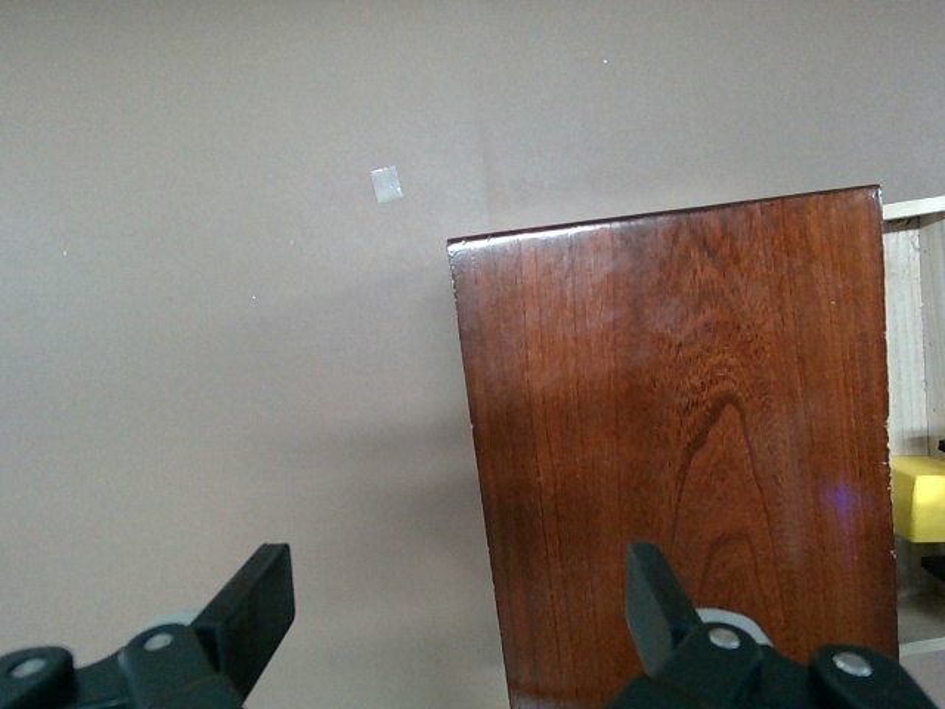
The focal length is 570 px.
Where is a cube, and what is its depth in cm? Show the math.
Location: (919, 495)
Opposite edges: (917, 455), (917, 544)
Apparent size = 544 - 455 = 89 px
True size ≈ 6.7 cm
Distance = focal length · true size / apparent size = 570 · 6.7 / 89 = 42.9 cm
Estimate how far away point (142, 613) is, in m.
0.587
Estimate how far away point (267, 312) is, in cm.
54.9
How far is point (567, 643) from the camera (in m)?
0.368
